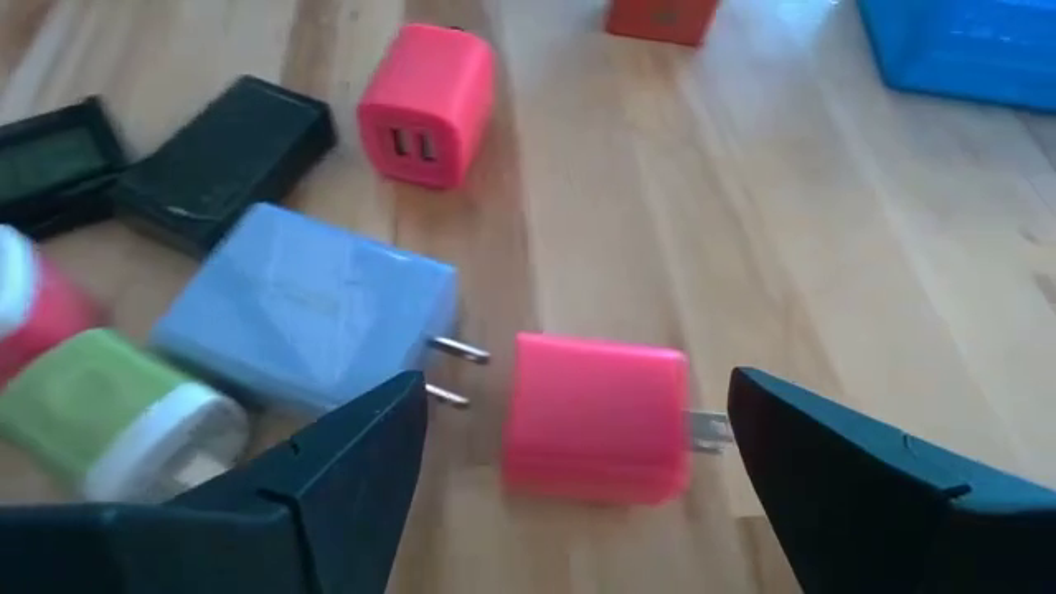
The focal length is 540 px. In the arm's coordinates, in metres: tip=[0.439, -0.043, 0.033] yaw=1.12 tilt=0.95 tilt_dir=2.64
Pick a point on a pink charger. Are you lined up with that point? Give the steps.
Pink charger: at (596, 414)
Where the gripper would land if it went straight down: (581, 408)
Error right in the image ≈ 0.003 m
Error up in the image ≈ -0.001 m
Image right, in the arm's axes = (cos(yaw), sin(yaw)) = (cos(1.12), sin(1.12)) = (0.436, 0.900)
Image up, in the arm's axes = (-sin(yaw), cos(yaw)) = (-0.900, 0.436)
Move = error right × image right + error up × image up = 0.003 × (0.436, 0.900) + (-0.001) × (-0.900, 0.436) = (0.002, 0.002) m
Target = tip + move = (0.439, -0.043) + (0.002, 0.002) = (0.441, -0.041) m
Length of the move = √(0.002² + 0.002²) = 0.003 m
Lined up (within 0.02 m)? 0.003 < 0.02, so yes
